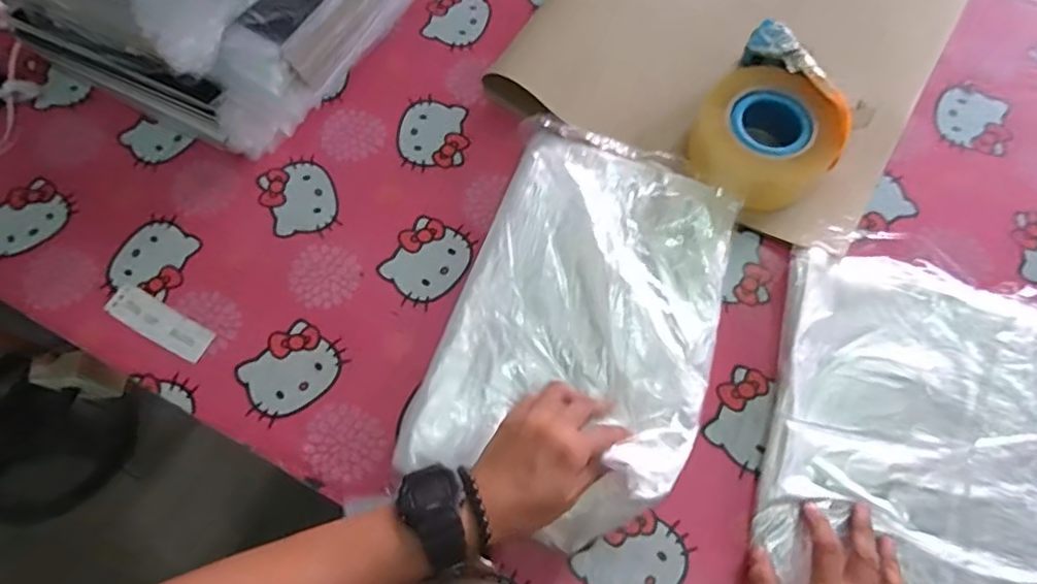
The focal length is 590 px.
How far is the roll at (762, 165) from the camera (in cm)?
54.9
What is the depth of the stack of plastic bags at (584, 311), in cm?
49.5
